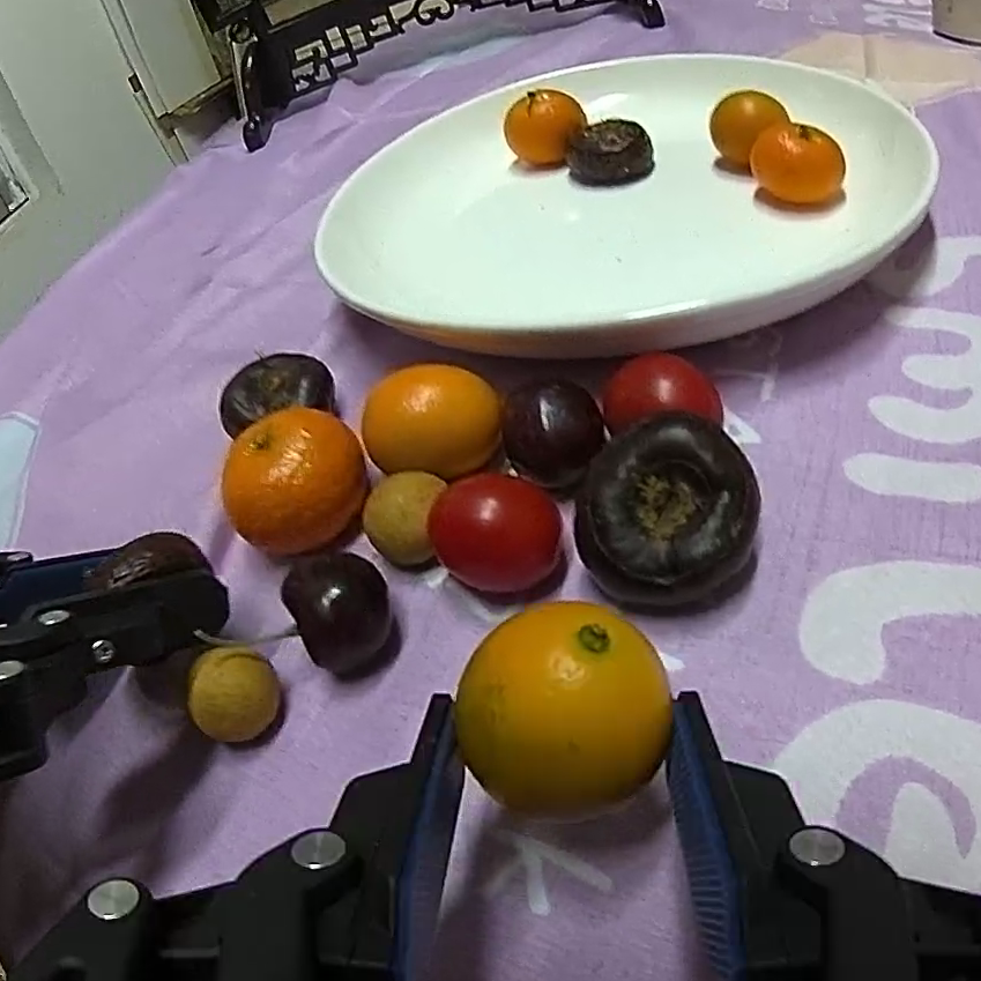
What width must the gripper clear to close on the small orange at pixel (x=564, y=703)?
33 millimetres
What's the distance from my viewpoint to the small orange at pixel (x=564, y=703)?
99 millimetres
